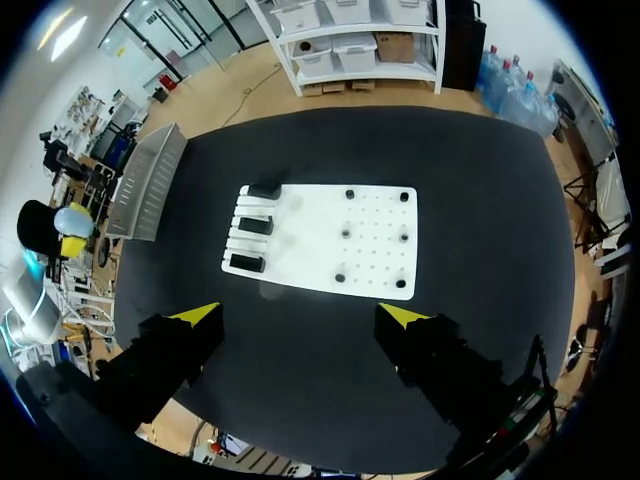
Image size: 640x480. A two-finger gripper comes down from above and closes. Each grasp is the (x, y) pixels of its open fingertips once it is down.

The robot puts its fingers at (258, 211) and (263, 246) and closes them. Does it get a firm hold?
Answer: Yes

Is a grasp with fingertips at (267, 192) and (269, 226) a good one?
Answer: No

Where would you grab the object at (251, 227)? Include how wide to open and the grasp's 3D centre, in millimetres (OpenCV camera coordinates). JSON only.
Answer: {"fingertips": [[258, 214], [259, 242]], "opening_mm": 47, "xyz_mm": [-76, -8, 327]}

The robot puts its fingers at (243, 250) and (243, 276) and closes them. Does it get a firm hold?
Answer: Yes

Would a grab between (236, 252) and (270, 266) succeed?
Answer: Yes

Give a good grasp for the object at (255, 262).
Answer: [[248, 277], [252, 251]]

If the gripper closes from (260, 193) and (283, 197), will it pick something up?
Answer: No

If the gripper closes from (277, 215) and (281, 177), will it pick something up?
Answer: Yes

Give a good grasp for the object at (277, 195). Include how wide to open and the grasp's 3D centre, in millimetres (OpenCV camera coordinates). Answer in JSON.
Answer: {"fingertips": [[248, 201], [291, 199]], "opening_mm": 80, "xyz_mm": [-63, -54, 341]}

